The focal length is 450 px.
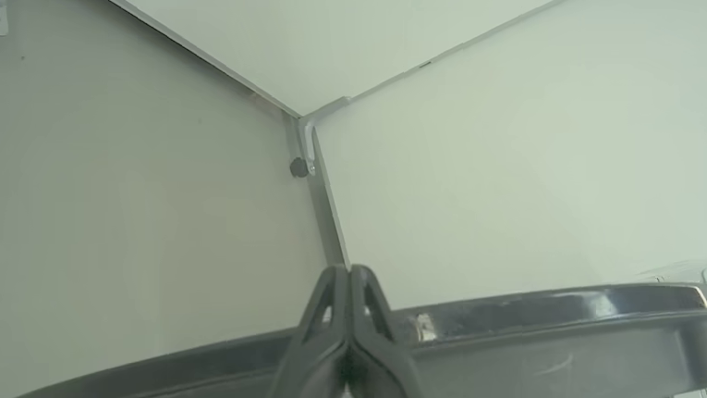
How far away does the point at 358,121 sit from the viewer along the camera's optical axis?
4.298 feet

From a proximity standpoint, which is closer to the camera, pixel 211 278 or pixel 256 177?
pixel 211 278

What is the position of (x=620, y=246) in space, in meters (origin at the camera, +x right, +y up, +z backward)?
(0.595, -0.107, -1.003)

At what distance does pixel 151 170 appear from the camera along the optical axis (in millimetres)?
848

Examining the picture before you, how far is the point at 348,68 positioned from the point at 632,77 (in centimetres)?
67.7

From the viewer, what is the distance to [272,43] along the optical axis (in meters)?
1.030

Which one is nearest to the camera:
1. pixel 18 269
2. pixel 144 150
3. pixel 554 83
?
pixel 18 269

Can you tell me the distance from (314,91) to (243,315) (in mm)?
636

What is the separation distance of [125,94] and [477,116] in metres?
0.825

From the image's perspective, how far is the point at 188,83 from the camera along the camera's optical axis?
104.9cm

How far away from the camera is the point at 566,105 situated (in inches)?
43.12

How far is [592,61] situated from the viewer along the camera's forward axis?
1.090m

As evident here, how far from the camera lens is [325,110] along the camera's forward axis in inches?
52.80

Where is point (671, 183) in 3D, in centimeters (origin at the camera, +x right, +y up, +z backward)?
(69.6, 3.3, -98.6)

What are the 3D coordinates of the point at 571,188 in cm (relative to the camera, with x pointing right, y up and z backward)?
(51.1, 2.4, -106.1)

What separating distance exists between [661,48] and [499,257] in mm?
608

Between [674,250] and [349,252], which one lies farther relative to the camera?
[349,252]

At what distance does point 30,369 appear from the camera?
0.538 metres

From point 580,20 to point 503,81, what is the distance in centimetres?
23.0

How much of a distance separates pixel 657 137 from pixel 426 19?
0.589 meters

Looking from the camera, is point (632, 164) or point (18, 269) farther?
point (632, 164)

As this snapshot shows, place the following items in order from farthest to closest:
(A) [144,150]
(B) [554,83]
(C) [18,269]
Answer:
(B) [554,83]
(A) [144,150]
(C) [18,269]

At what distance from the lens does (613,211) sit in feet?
3.347
